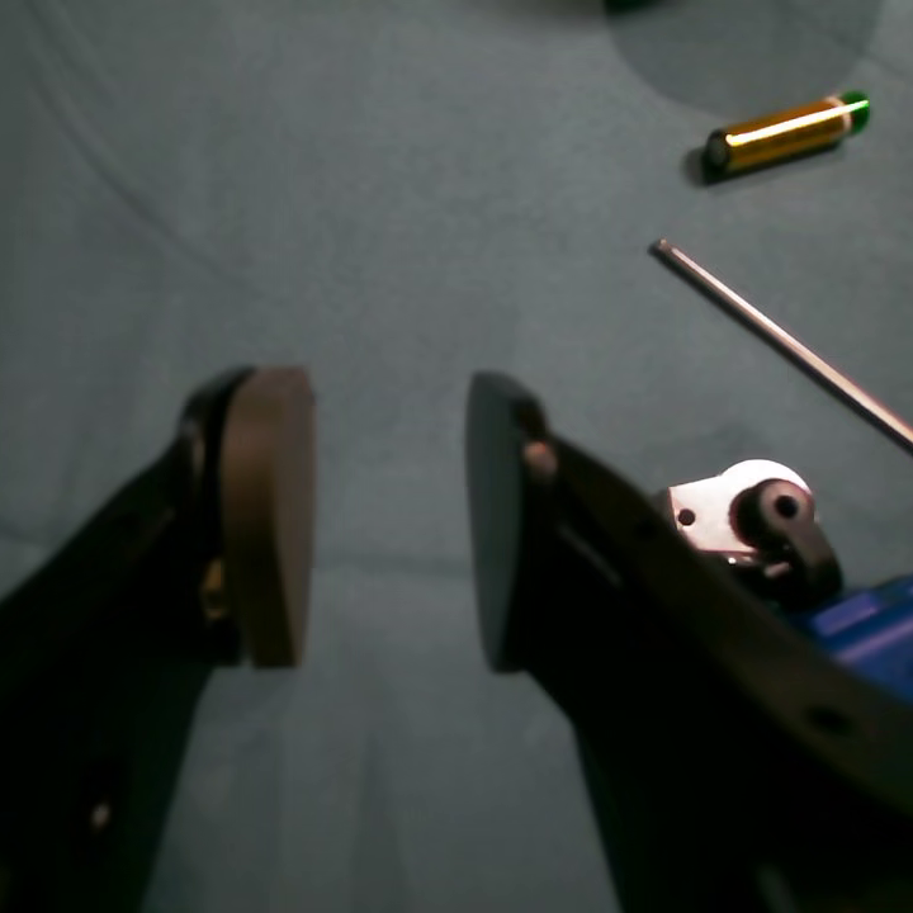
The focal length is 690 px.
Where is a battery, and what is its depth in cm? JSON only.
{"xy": [808, 128], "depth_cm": 22.4}
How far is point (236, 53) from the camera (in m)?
0.234
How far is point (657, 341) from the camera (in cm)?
22.5
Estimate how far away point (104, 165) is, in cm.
22.8
